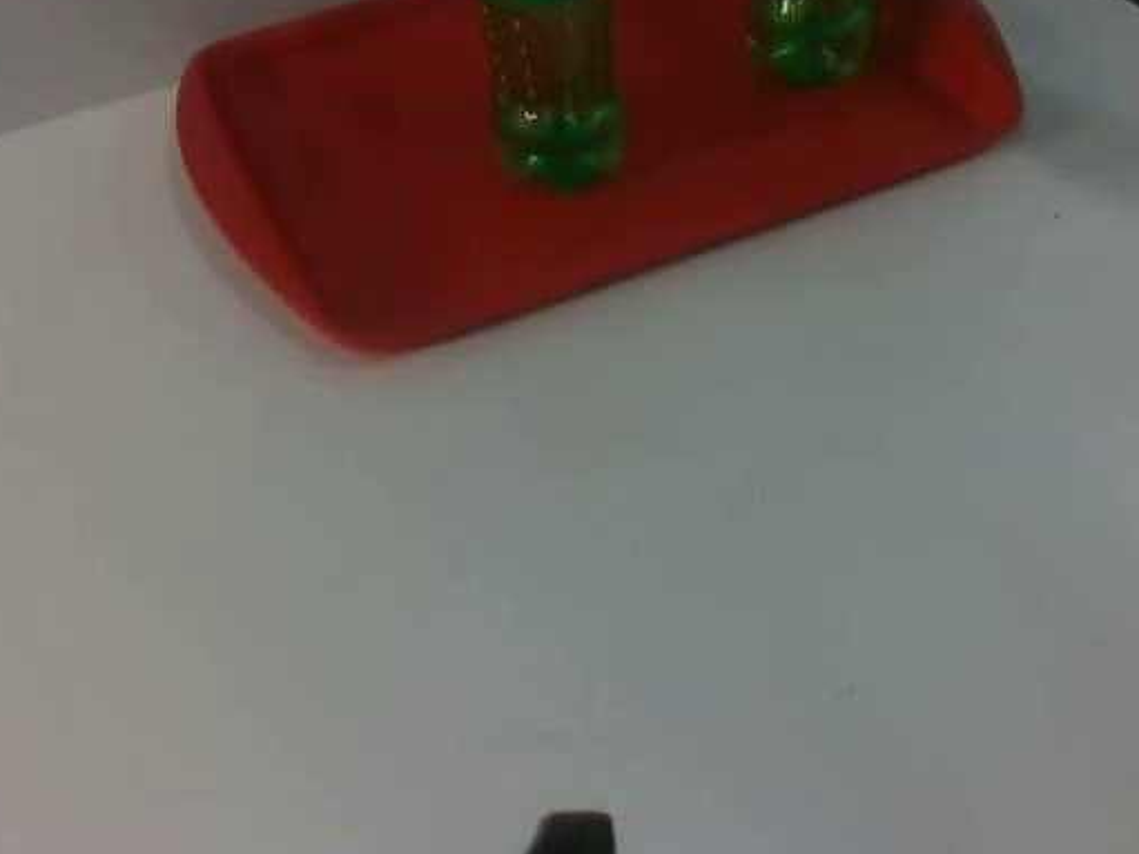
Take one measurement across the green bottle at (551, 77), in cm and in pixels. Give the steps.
Physical size ≈ 5.2 cm
Endpoints: (494, 83), (611, 72)
Apparent size = √((611 − 494)² + (83 − 72)²) = 118 px
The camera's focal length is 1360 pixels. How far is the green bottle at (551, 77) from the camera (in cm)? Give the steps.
Distance = focal length × physical size ÷ apparent size = 1360 × 5.2 ÷ 118 = 59.9 cm
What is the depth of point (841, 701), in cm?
46.0
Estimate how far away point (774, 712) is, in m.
0.46
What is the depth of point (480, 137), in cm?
66.3
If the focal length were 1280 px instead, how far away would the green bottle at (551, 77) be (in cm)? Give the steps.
Distance = focal length × physical size ÷ apparent size = 1280 × 5.2 ÷ 118 = 56.4 cm
